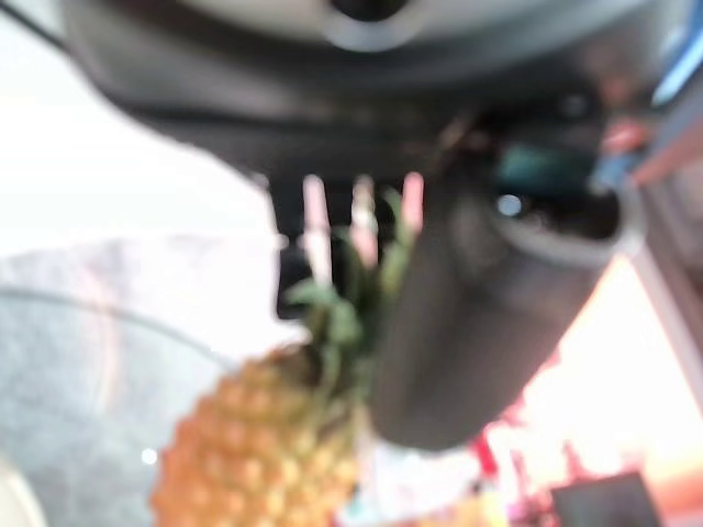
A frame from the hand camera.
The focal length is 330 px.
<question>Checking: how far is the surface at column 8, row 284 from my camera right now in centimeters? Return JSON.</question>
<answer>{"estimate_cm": 42.8}</answer>
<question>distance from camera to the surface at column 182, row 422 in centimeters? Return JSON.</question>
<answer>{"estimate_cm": 15.7}</answer>
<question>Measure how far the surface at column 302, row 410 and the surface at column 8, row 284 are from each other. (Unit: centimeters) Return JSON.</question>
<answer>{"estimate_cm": 53.0}</answer>
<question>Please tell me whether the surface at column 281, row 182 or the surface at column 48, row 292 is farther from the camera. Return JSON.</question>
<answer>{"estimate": "surface at column 48, row 292"}</answer>
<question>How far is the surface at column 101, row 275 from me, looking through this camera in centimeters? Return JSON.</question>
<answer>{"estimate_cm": 54.9}</answer>
